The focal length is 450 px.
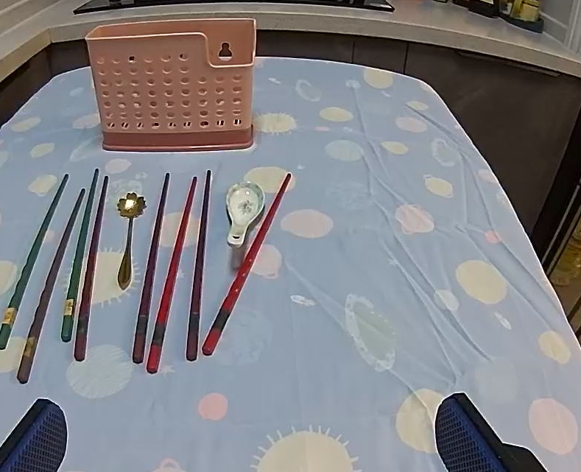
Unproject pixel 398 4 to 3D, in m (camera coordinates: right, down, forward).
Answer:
(0.285, -0.596, 1.046)

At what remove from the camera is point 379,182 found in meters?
0.49

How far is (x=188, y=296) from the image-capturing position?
0.35 m

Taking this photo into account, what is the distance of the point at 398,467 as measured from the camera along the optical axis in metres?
0.26

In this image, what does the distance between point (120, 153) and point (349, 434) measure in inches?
16.09

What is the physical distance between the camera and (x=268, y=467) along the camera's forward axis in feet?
0.82

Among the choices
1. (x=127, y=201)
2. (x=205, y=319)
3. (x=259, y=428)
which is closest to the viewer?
(x=259, y=428)

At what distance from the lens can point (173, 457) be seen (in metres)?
0.25

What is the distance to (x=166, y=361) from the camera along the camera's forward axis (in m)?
0.31

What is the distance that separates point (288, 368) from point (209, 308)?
81mm

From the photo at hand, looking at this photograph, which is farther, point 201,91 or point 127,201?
point 201,91

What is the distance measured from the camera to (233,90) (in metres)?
0.49

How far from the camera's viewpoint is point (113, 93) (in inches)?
18.68

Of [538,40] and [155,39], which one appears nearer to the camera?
[155,39]

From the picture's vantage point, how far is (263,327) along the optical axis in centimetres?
33.6

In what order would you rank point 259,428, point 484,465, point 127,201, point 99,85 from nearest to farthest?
point 484,465
point 259,428
point 127,201
point 99,85

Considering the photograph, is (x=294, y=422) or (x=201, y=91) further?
(x=201, y=91)

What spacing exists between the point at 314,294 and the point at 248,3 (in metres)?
0.81

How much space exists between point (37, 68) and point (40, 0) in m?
0.35

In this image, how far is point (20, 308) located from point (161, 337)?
13.1 centimetres

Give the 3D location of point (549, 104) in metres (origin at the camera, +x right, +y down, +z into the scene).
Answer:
(0.664, -0.345, 1.000)

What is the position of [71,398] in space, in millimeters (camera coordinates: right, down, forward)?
(-149, 110, 272)

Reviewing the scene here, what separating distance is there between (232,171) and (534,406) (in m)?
0.38
